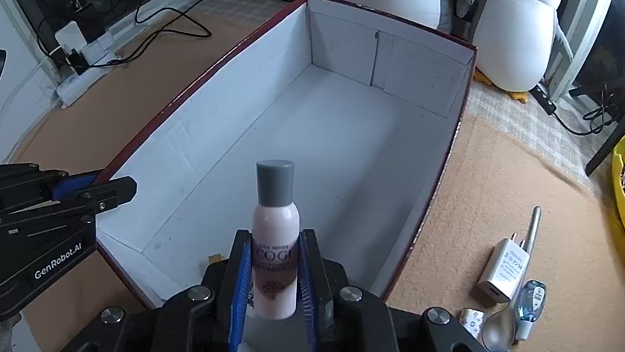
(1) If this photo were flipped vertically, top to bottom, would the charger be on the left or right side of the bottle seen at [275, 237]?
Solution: right
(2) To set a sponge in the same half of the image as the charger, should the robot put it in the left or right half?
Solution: right
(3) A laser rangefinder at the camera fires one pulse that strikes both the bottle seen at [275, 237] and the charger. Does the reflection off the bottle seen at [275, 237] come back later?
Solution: no
